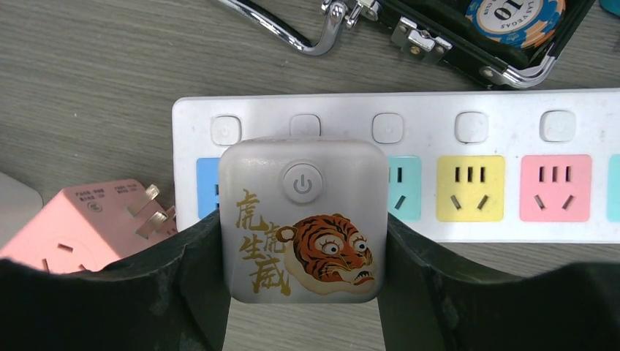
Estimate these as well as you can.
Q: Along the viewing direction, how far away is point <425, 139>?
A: The camera is 157 millimetres from point <425, 139>.
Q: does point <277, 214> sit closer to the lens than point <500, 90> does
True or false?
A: True
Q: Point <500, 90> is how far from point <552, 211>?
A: About 68 millimetres.
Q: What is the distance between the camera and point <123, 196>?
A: Roughly 172 millimetres from the viewpoint.
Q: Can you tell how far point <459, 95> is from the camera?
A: It's roughly 154 millimetres from the lens.
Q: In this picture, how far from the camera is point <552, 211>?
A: Maybe 160 millimetres.
